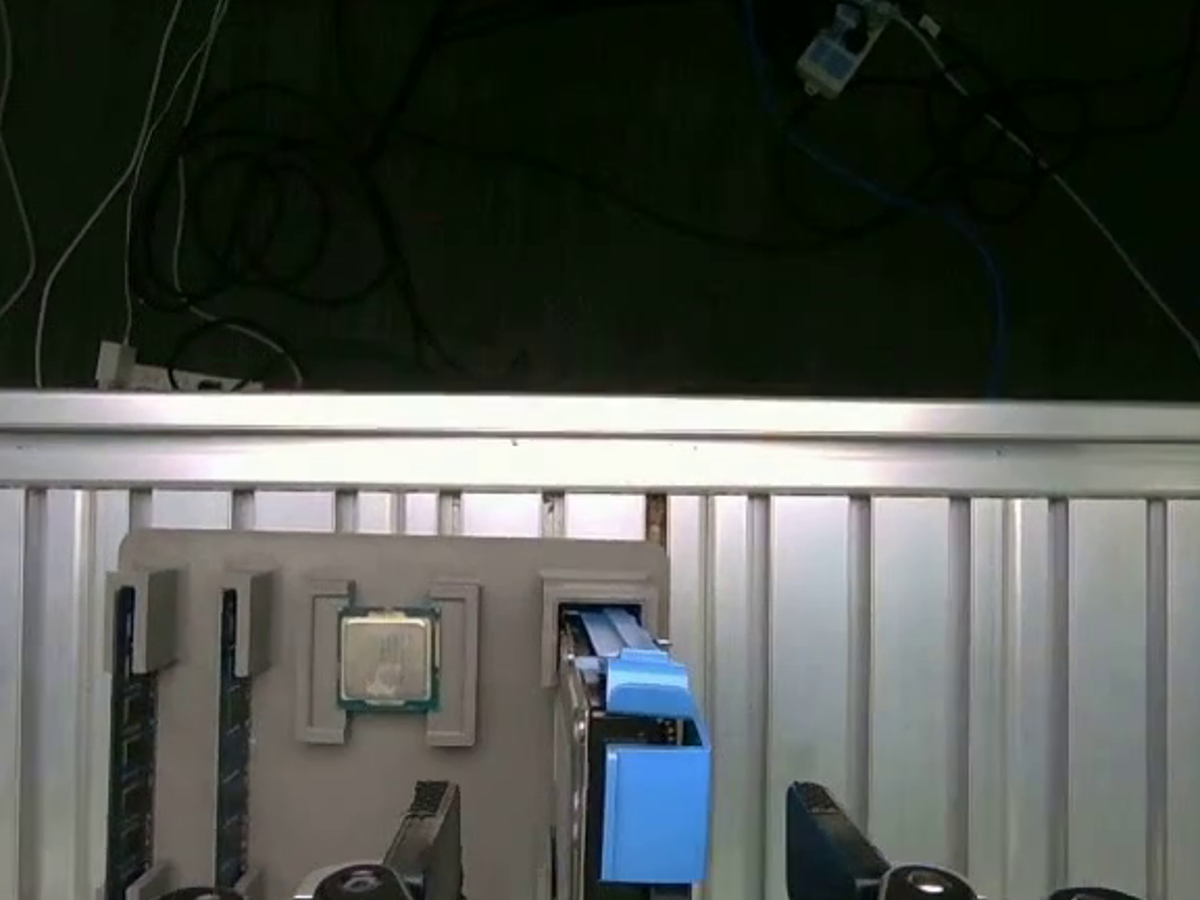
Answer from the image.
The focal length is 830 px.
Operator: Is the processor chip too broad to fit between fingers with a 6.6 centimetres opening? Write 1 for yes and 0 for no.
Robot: 0
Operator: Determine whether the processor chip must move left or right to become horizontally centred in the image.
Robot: Right
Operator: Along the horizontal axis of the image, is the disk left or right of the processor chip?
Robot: Right
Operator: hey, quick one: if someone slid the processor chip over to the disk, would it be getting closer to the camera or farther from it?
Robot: Closer
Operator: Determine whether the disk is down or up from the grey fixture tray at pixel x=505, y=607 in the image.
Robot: Down
